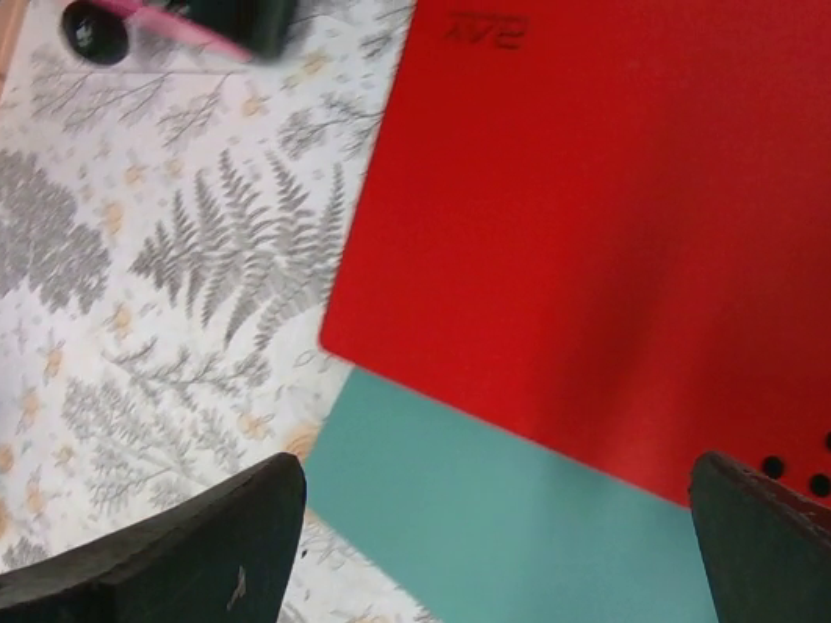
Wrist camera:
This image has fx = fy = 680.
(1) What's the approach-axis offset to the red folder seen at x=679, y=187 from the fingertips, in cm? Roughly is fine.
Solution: Around 13 cm to go.
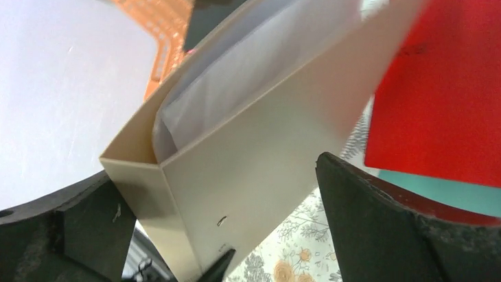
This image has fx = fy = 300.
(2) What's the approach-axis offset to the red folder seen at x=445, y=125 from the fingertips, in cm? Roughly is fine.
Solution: Around 12 cm to go.
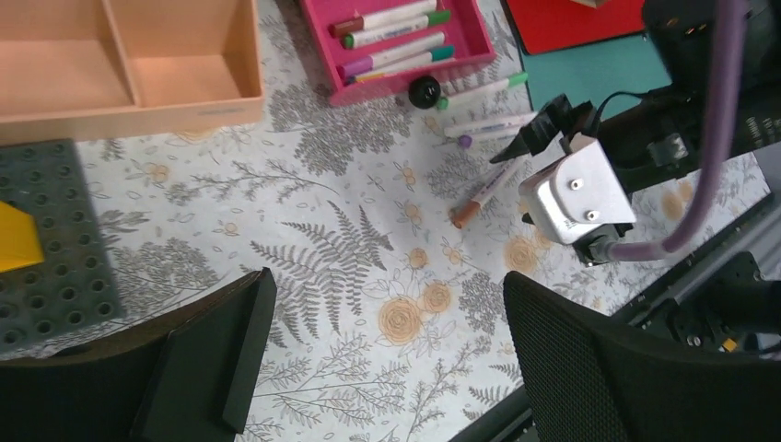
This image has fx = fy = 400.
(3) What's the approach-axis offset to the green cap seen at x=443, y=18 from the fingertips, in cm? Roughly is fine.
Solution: Around 33 cm to go.
